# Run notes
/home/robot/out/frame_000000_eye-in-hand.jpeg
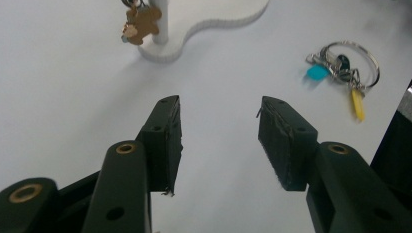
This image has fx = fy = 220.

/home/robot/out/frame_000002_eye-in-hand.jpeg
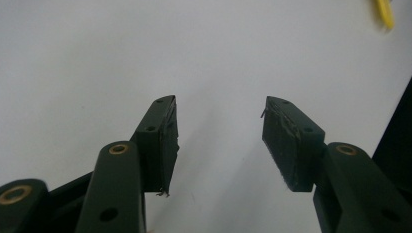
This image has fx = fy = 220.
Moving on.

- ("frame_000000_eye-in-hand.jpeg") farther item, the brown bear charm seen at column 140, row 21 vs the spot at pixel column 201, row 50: The spot at pixel column 201, row 50
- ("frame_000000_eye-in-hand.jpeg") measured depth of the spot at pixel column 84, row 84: 253 millimetres
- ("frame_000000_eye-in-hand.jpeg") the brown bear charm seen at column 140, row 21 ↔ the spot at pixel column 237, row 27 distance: 150 millimetres
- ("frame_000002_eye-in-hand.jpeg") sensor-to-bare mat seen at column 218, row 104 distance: 163 millimetres
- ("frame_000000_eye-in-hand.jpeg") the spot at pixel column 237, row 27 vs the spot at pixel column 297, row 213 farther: The spot at pixel column 237, row 27
